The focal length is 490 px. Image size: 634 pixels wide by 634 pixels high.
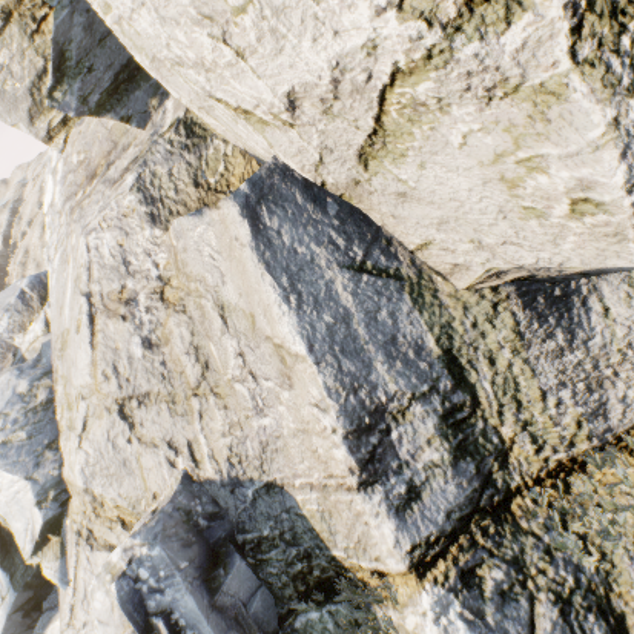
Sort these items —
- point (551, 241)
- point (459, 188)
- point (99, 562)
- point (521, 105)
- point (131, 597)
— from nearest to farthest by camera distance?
point (521, 105), point (551, 241), point (459, 188), point (131, 597), point (99, 562)

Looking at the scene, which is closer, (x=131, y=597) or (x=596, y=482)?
(x=596, y=482)

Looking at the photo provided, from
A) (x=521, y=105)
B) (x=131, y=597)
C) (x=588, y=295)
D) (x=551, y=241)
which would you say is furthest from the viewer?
(x=131, y=597)

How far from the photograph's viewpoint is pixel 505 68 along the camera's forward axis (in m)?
3.27

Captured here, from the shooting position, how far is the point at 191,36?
5079 millimetres

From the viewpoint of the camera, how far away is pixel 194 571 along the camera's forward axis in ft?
24.9

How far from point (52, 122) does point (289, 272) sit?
8.87m

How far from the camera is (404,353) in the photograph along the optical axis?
20.6ft

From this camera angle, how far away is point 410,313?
6286 millimetres

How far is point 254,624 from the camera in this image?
303 inches

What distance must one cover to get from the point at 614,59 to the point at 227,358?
6.26 meters

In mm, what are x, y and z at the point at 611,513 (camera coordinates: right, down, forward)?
(3181, 2078, 5685)

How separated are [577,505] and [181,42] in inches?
272

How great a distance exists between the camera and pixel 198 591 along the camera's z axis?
744 cm

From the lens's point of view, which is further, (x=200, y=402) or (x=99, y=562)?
(x=99, y=562)

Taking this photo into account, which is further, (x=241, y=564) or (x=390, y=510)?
(x=241, y=564)

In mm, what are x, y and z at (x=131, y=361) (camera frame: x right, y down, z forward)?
(-3456, 775, 9239)

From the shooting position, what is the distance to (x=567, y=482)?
6011 millimetres

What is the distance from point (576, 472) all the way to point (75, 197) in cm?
1137

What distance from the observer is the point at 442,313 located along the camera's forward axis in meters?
6.24

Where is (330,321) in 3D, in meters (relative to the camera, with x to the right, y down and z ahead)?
(0.17, 0.03, 6.41)

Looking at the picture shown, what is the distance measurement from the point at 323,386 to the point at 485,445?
6.79 ft

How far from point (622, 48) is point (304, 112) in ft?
10.3
